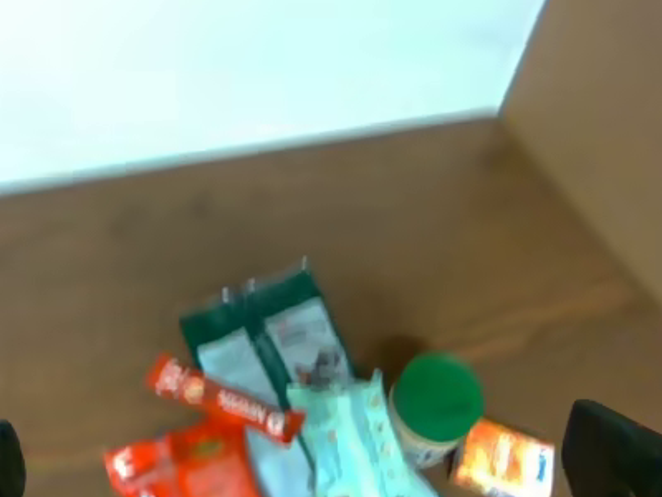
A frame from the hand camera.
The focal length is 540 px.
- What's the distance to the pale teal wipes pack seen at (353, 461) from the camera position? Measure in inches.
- The depth is 16.6 in.
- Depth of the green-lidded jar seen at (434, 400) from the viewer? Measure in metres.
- It's roughly 0.421 m from the lens.
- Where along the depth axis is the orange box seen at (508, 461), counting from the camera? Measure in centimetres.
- Depth: 45.3 cm.
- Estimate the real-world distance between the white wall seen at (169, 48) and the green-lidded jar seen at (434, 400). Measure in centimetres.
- ~42.1 cm
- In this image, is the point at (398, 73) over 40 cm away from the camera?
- Yes
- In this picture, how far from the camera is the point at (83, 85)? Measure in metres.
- Roughly 0.533 m from the viewpoint.
